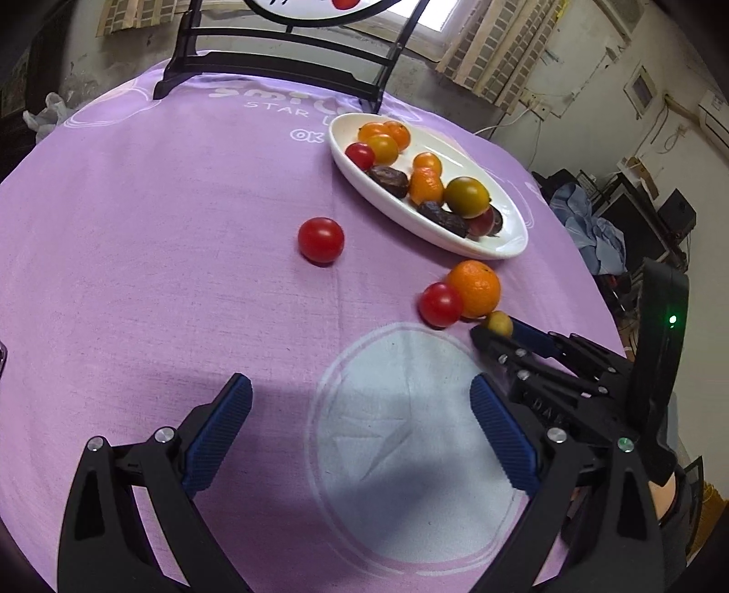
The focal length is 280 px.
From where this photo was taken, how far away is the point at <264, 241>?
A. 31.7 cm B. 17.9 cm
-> B
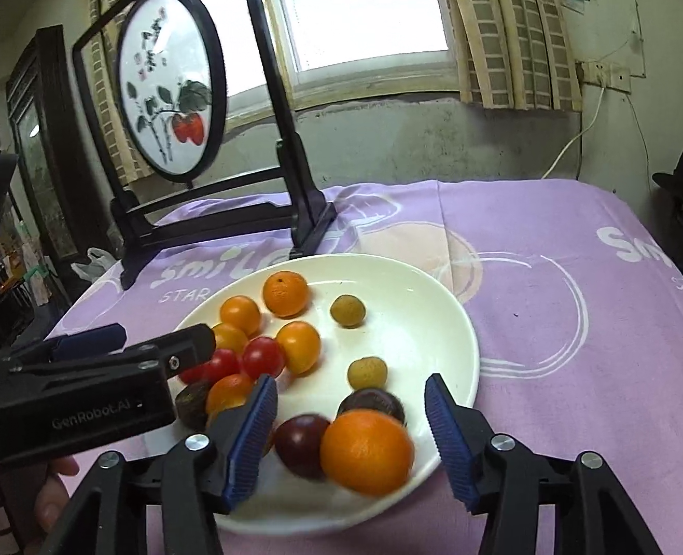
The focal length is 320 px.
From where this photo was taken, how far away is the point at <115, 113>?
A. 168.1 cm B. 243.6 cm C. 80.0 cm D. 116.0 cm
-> C
